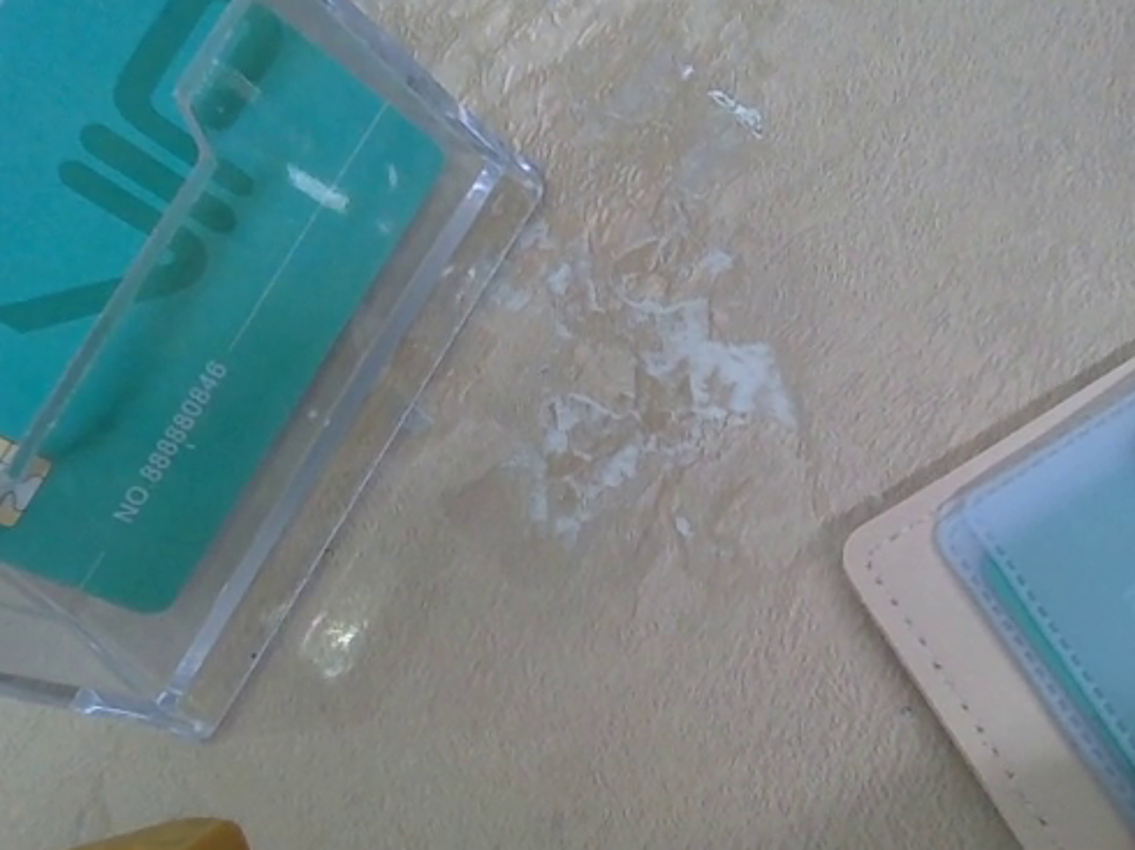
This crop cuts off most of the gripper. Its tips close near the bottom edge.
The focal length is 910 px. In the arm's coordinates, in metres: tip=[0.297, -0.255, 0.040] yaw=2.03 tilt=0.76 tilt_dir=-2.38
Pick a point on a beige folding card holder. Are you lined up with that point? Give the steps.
Beige folding card holder: at (1062, 818)
Going straight down, the gripper lands at: (742, 830)
Offset right in the image ≈ 0.039 m
Offset up in the image ≈ 0.002 m
Image right, in the arm's axes = (cos(yaw), sin(yaw)) = (cos(2.03), sin(2.03)) = (-0.443, 0.896)
Image up, in the arm's axes = (-sin(yaw), cos(yaw)) = (-0.896, -0.443)
Move = offset right × image right + offset up × image up = 0.039 × (-0.443, 0.896) + 0.002 × (-0.896, -0.443) = (-0.019, 0.034) m
Goal = tip + move = (0.297, -0.255) + (-0.019, 0.034) = (0.278, -0.221) m
Length of the move = √((-0.019)² + 0.034²) = 0.039 m
Lined up (within 0.02 m)? 0.039 ≥ 0.02, so no
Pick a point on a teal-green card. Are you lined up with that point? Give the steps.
Teal-green card: at (75, 147)
Going straight down, the gripper lands at: (742, 830)
Offset right in the image ≈ -0.080 m
Offset up in the image ≈ 0.086 m
Image right, in the arm's axes = (cos(yaw), sin(yaw)) = (cos(2.03), sin(2.03)) = (-0.443, 0.896)
Image up, in the arm's axes = (-sin(yaw), cos(yaw)) = (-0.896, -0.443)
Move = offset right × image right + offset up × image up = -0.080 × (-0.443, 0.896) + 0.086 × (-0.896, -0.443) = (-0.042, -0.110) m
Goal = tip + move = (0.297, -0.255) + (-0.042, -0.110) = (0.255, -0.365) m
Length of the move = √((-0.042)² + (-0.110)²) = 0.118 m
Lined up (within 0.02 m)? 0.118 ≥ 0.02, so no
